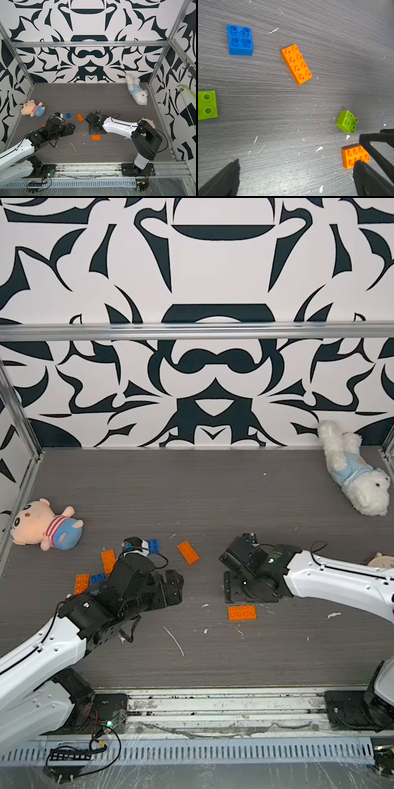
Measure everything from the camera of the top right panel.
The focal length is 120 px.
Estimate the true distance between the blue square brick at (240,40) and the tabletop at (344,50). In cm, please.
23.6 cm
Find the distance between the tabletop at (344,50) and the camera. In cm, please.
29.8 cm
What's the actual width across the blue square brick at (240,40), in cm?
3.2 cm
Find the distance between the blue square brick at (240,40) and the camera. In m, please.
0.171 m
